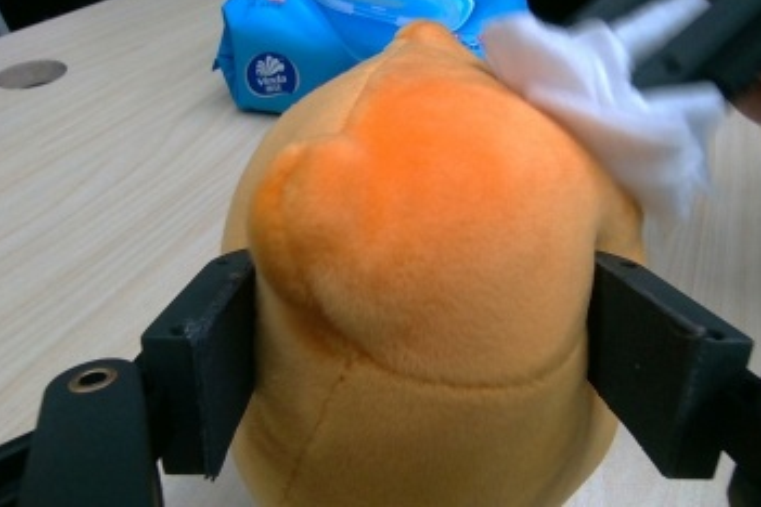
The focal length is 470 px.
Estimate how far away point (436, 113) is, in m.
0.074
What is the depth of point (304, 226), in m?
0.069
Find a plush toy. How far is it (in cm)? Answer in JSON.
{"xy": [417, 271], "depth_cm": 6.7}
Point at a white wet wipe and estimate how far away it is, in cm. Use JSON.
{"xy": [614, 107], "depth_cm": 8.8}
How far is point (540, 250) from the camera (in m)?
0.070
